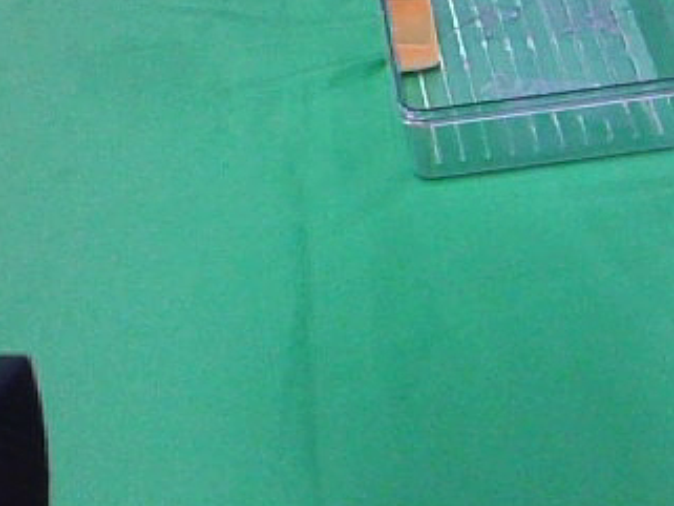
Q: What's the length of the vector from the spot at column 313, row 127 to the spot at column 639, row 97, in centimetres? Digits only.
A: 14.5
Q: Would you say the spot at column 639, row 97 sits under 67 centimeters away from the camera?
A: Yes.
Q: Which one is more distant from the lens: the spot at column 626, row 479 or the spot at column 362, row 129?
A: spot at column 362, row 129
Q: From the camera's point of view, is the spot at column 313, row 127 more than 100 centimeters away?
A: No.
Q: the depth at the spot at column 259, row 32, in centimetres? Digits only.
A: 50.4
